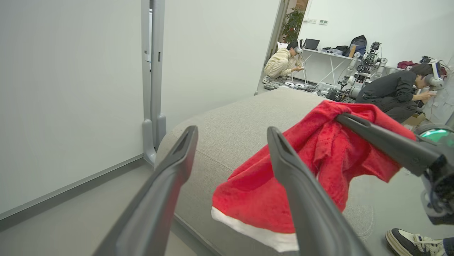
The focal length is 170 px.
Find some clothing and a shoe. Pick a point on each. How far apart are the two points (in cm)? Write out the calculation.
Clothing: pixel (281, 62), depth: about 326.0 cm
Shoe: pixel (409, 244), depth: about 57.8 cm
Offset across the image: about 159.7 cm
Depth offset = 326.0 - 57.8 = 268.2 cm
Distance = sqrt(offset across the image^2 + depth offset^2) = sqrt(159.7^2 + 268.2^2) = 312.1 cm
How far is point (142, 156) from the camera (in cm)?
75.5
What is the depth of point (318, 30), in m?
3.656
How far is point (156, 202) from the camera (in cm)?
6.2
